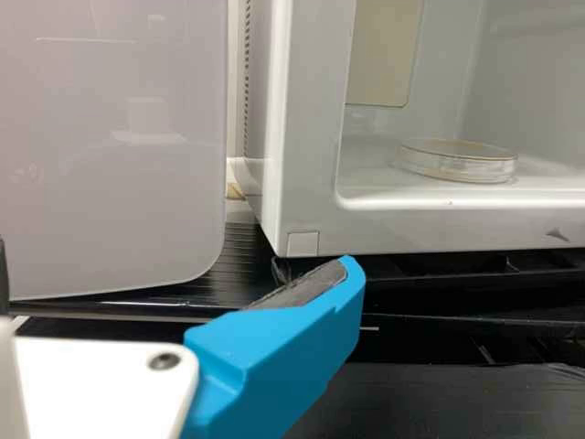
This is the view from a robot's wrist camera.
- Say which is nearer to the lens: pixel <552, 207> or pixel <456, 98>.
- pixel <552, 207>
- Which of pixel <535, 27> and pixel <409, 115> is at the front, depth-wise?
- pixel <535, 27>
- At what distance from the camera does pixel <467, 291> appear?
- 10.9 in
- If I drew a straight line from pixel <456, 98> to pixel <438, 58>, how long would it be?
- 2.2 in
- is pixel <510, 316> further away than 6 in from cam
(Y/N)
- Y
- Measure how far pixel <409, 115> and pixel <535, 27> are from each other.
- 6.3 in
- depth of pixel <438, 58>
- 20.2 in
